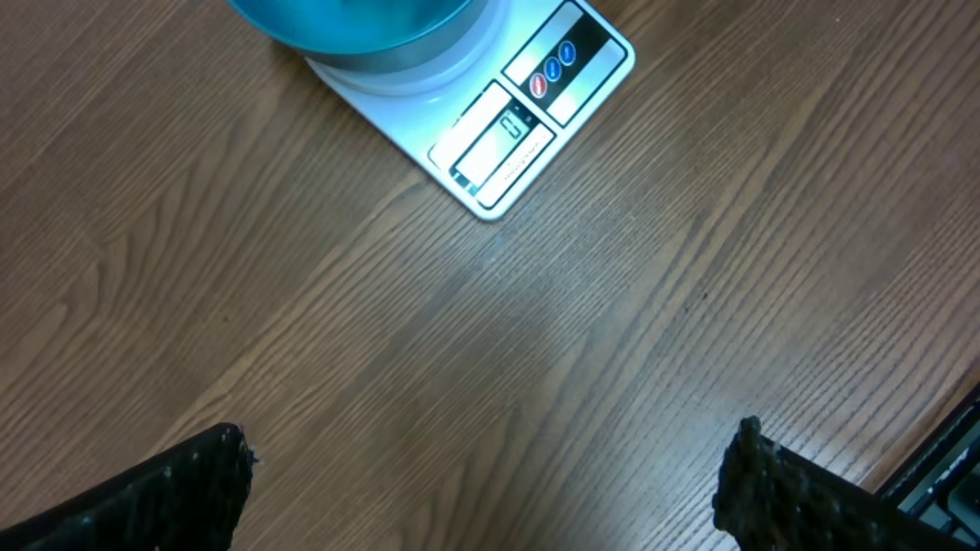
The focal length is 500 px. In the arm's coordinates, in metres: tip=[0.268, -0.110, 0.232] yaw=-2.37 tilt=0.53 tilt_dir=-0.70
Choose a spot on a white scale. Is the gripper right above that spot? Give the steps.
White scale: pixel (484, 109)
Where the gripper would land: (508, 353)
Error right in the image ≈ -0.016 m
Error up in the image ≈ 0.160 m
Image right, in the arm's axes = (cos(yaw), sin(yaw)) = (cos(-2.37), sin(-2.37)) = (-0.717, -0.697)
Image up, in the arm's axes = (-sin(yaw), cos(yaw)) = (0.697, -0.717)
Move = error right × image right + error up × image up = -0.016 × (-0.717, -0.697) + 0.160 × (0.697, -0.717) = (0.123, -0.104) m
Goal = tip + move = (0.268, -0.110) + (0.123, -0.104) = (0.391, -0.214) m
Distance to move = √(0.123² + (-0.104)²) = 0.161 m
Lined up (within 0.02 m)? 0.161 ≥ 0.02, so no
